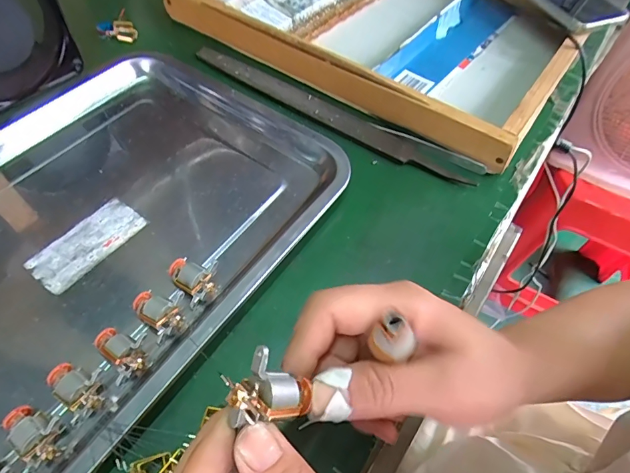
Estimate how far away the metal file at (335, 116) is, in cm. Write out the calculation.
Edges: (197, 51), (472, 185)
True size ≈ 28.6 cm
Size in the image = sqrt((472 - 197)^2 + (185 - 51)^2) = 306 px
Focal length ≈ 410 px
Distance = focal length * true size / size in the image = 410 * 28.6 / 306 = 38.3 cm
